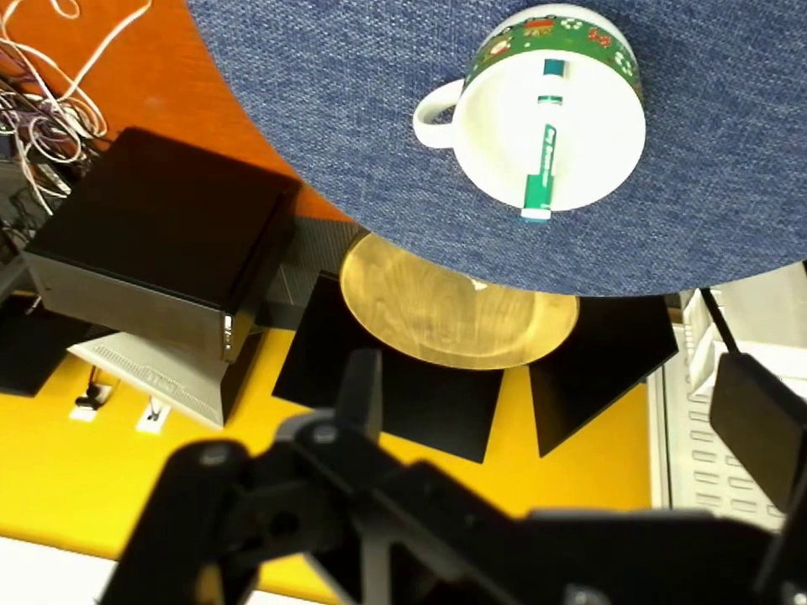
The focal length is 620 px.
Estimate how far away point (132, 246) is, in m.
1.307
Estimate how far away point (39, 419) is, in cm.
169.3
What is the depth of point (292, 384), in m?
1.390
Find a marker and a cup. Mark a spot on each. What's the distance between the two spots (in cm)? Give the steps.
Marker: at (548, 102), depth ≈ 38.0 cm
Cup: at (563, 32), depth ≈ 35.6 cm
Difference in the image plane ≈ 3.3 cm
Depth difference = 38.0 − 35.6 = 2.4 cm
Distance = √(difference in the image plane² + depth difference²) = √(3.3² + 2.4²) = 4.1 cm
